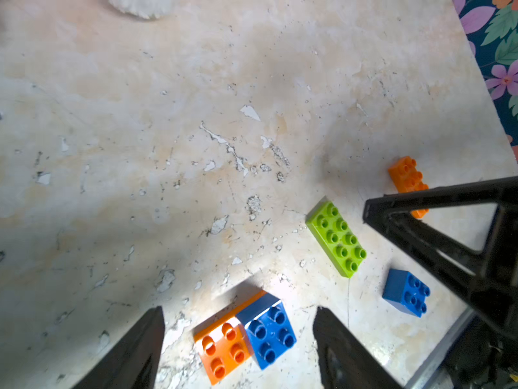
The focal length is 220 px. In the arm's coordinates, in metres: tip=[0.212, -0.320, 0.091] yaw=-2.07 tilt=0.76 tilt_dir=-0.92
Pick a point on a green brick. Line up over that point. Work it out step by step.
Green brick: at (335, 239)
Spot straight below the gripper: (206, 287)
Gap right in the image ≈ 0.118 m
Gap up in the image ≈ 0.035 m
Image right, in the arm's axes = (cos(yaw), sin(yaw)) = (cos(-2.07), sin(-2.07)) = (-0.479, -0.878)
Image up, in the arm's axes = (-sin(yaw), cos(yaw)) = (0.878, -0.479)
Move = gap right × image right + gap up × image up = 0.118 × (-0.479, -0.878) + 0.035 × (0.878, -0.479) = (-0.026, -0.120) m
Target = tip + move = (0.212, -0.320) + (-0.026, -0.120) = (0.186, -0.440) m
Distance to move = √((-0.026)² + (-0.120)²) = 0.123 m
Lined up before moving (within 0.02 m)? 0.123 ≥ 0.02, so no
